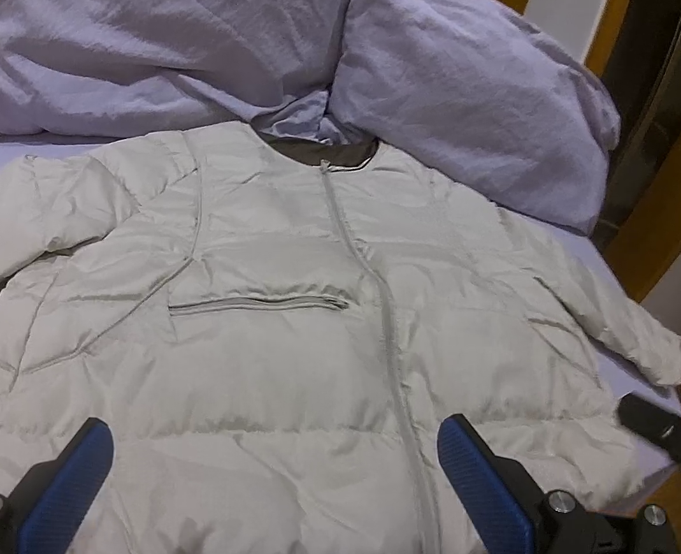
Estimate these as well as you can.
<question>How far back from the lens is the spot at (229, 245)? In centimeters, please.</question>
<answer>31.9 cm.</answer>
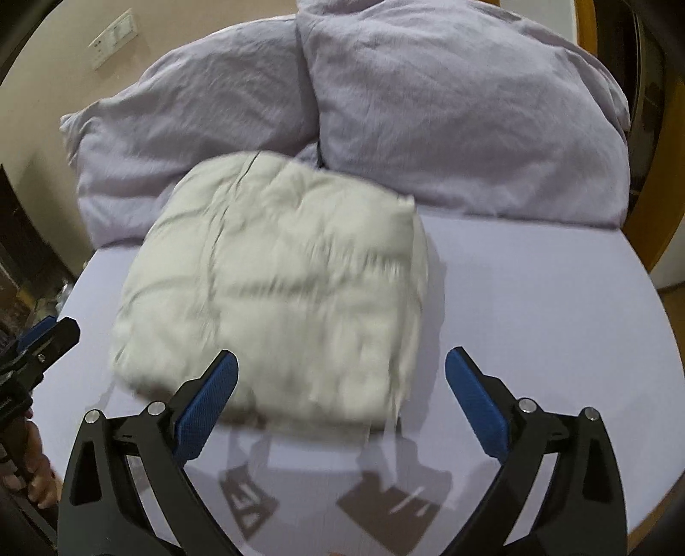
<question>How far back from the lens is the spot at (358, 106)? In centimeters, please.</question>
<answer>26.5 cm.</answer>
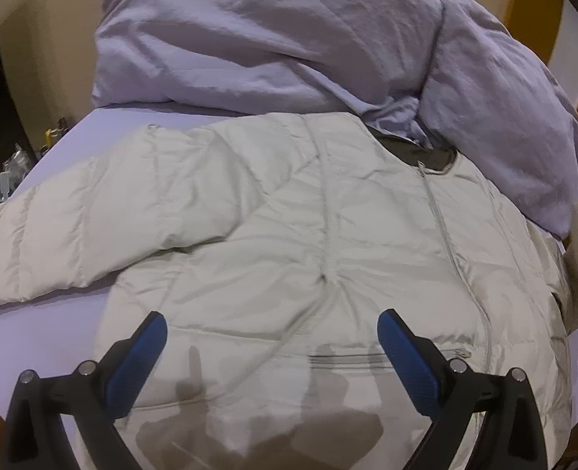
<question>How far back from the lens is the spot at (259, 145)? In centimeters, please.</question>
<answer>27.1 cm.</answer>
